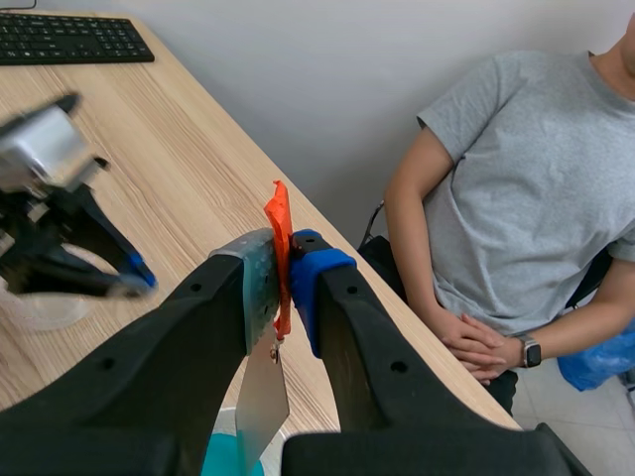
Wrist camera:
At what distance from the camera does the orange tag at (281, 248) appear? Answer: 122 mm
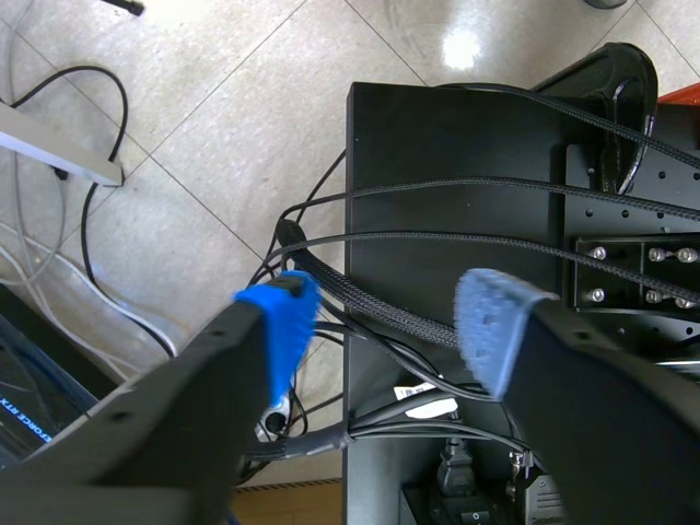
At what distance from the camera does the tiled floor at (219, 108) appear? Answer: 751 mm
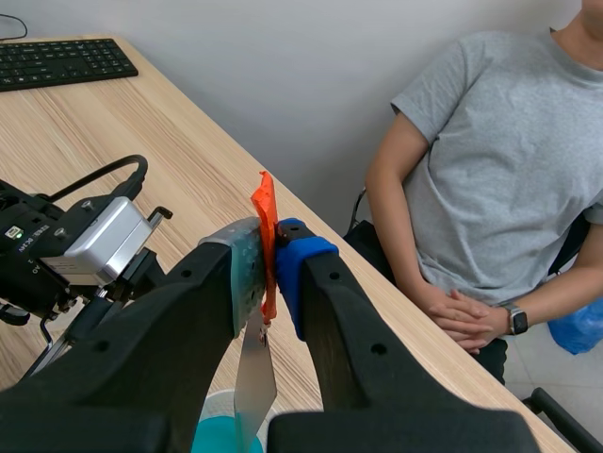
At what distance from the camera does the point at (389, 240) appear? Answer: 766 mm
